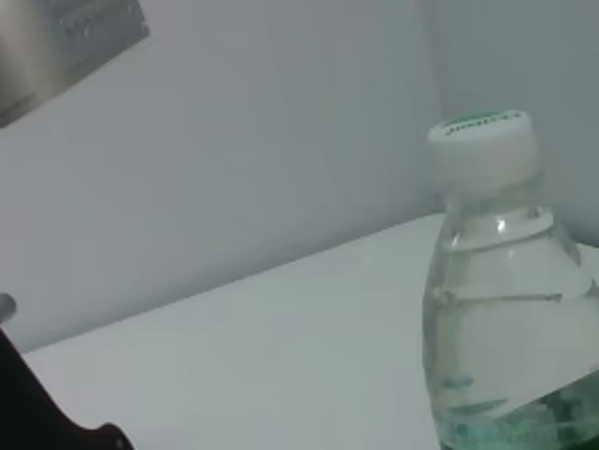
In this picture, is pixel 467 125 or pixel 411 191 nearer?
pixel 467 125

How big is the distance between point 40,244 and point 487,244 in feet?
1.705

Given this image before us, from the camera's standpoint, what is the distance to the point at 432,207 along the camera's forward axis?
1.000m

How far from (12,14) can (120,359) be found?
0.463m

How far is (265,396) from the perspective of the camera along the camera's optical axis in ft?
2.374

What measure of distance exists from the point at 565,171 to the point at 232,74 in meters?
0.225

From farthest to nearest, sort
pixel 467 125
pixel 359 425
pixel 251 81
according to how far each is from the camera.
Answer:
pixel 251 81 → pixel 359 425 → pixel 467 125

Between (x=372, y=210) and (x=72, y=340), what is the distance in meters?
0.231

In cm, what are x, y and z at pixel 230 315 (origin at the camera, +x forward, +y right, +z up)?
(86.7, -4.3, -5.6)

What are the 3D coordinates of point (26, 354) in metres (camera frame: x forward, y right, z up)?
(0.882, -0.169, -0.081)

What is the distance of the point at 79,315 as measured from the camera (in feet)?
2.942

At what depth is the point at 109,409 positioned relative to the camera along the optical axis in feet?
2.470

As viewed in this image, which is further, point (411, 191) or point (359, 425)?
point (411, 191)

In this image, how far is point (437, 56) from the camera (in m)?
0.967

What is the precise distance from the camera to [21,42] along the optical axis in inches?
15.30

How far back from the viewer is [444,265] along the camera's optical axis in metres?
0.415

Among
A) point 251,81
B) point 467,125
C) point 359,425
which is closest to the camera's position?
point 467,125

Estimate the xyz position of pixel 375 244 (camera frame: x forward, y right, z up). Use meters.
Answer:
(0.947, 0.052, -0.013)

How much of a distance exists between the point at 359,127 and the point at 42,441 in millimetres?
568

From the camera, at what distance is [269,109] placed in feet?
3.054

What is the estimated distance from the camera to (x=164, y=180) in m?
0.907

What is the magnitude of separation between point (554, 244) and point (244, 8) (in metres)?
0.535
